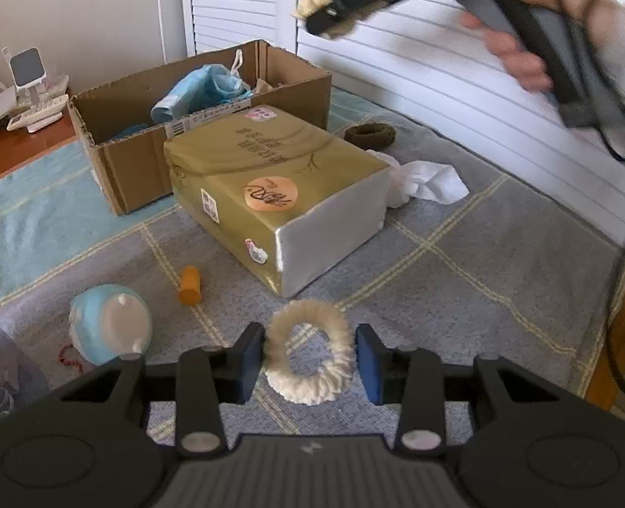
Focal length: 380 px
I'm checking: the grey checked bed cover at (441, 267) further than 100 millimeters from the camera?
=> yes
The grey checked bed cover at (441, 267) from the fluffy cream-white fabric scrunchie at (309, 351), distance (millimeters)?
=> 109
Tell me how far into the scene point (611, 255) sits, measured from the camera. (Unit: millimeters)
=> 251
